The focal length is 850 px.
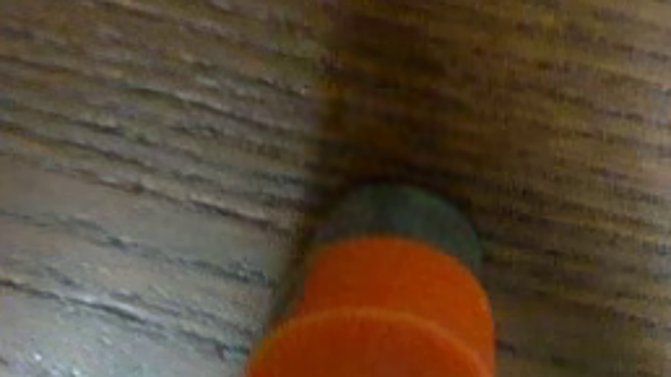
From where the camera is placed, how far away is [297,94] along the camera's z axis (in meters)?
0.076

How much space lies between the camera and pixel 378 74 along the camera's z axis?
0.241 feet

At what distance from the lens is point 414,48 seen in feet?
0.236

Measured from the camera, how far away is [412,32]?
0.071 meters

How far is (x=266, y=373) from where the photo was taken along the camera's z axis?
6.1cm

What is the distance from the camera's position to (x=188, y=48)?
7.6cm

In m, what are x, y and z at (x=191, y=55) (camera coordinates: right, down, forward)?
(-0.012, -0.011, 0.076)

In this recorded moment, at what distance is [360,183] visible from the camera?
3.08 inches

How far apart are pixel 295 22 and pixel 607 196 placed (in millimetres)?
32

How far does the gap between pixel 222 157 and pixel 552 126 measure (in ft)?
0.098

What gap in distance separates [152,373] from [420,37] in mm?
46

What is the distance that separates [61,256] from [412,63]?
40 mm

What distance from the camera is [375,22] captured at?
0.235 ft

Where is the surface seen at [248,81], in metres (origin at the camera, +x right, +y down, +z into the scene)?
(-0.007, -0.009, 0.076)

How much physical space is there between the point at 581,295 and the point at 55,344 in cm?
5.4

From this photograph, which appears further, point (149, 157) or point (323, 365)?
point (149, 157)

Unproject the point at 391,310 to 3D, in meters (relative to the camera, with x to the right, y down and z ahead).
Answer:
(0.004, 0.008, 0.058)

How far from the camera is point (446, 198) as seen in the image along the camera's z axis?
77 mm
